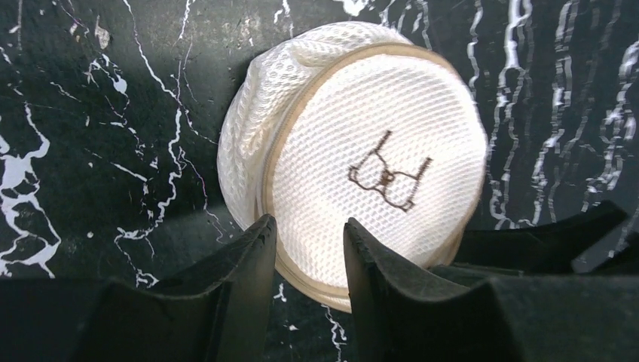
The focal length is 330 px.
Give me the range from the camera to the spot at pixel x=248, y=142.

Approximately 17.0 centimeters

Which is the more faraway one, the spot at pixel x=265, y=161 or the point located at x=377, y=151?

The point located at x=377, y=151

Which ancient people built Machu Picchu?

The Inca.

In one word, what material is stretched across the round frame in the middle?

Fabric

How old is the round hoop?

I can't tell its age from the photo.

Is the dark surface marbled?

Yes, with pale veins.

Which lies at the greater depth: the spot at pixel x=286, y=242 or the spot at pixel x=472, y=220?

The spot at pixel x=472, y=220

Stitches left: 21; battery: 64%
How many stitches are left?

There are 21 stitches left.

